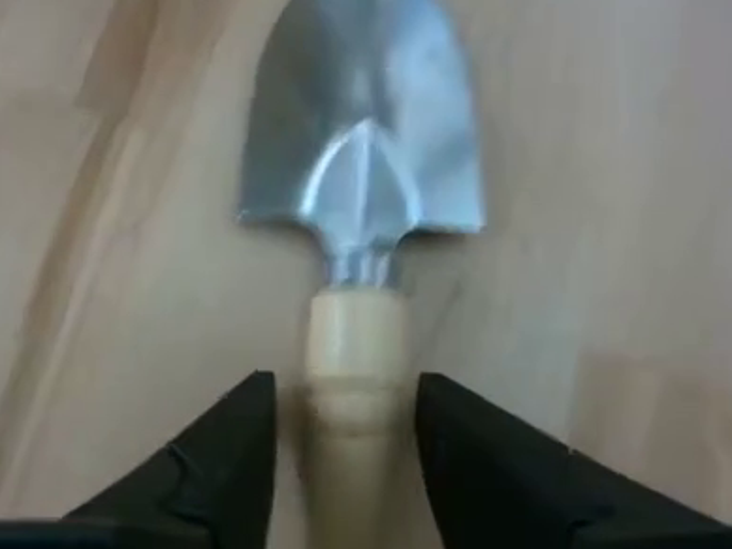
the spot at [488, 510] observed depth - 8 centimetres
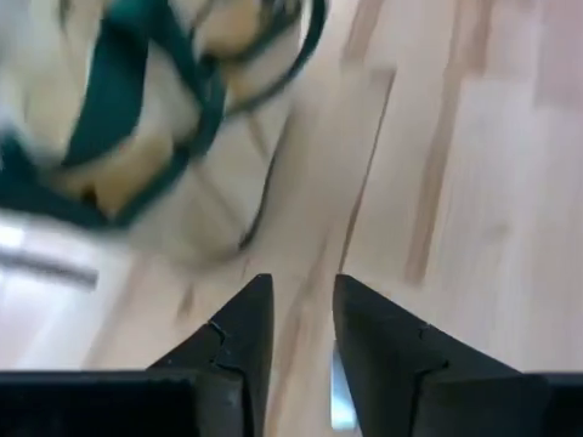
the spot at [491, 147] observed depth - 25 centimetres
